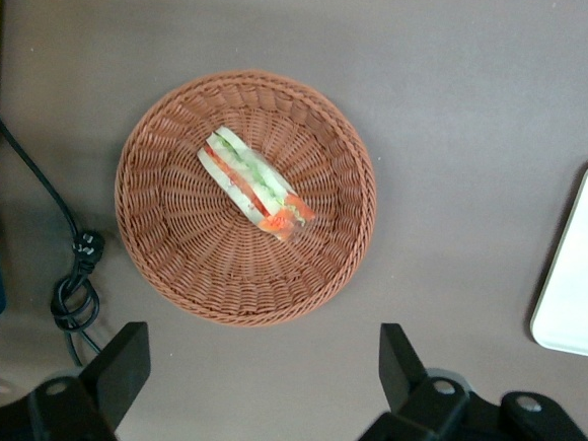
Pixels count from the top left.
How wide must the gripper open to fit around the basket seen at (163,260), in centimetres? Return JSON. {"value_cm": 29.2}
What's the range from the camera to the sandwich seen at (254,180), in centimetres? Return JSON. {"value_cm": 38.7}
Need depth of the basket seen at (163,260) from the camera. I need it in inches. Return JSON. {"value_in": 18.7}
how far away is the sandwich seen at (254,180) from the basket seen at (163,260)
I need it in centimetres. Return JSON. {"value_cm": 17.5}
